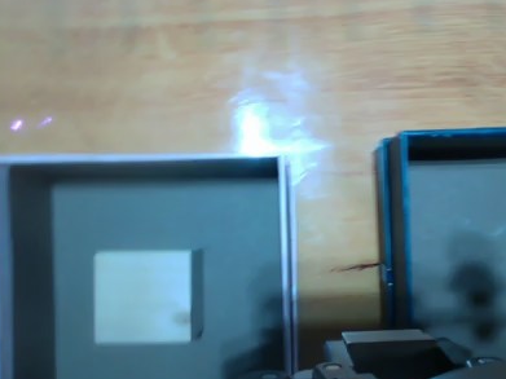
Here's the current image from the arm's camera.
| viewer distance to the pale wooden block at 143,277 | 31 cm |
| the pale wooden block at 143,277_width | 5 cm |
